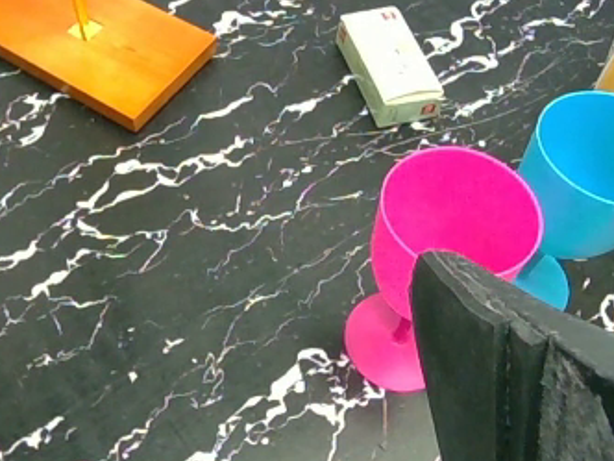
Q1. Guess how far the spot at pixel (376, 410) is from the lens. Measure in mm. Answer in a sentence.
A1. The depth at the spot at pixel (376, 410) is 496 mm.

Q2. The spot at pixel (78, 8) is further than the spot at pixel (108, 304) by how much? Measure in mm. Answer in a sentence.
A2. The depth gap between the spot at pixel (108, 304) and the farther spot at pixel (78, 8) is 94 mm.

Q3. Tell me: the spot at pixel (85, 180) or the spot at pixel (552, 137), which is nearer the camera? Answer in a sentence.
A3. Of the spot at pixel (85, 180) and the spot at pixel (552, 137), the lower depth value goes to the spot at pixel (552, 137).

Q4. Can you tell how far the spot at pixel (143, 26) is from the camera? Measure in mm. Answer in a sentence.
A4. The range from the camera to the spot at pixel (143, 26) is 639 mm.

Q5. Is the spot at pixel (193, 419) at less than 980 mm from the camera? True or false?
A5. True

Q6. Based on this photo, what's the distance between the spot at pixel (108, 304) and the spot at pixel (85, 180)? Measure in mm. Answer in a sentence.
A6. The spot at pixel (108, 304) and the spot at pixel (85, 180) sit about 114 mm from each other.

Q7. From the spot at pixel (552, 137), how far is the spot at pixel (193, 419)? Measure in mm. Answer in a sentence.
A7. The distance separating the spot at pixel (552, 137) and the spot at pixel (193, 419) is roughly 287 mm.

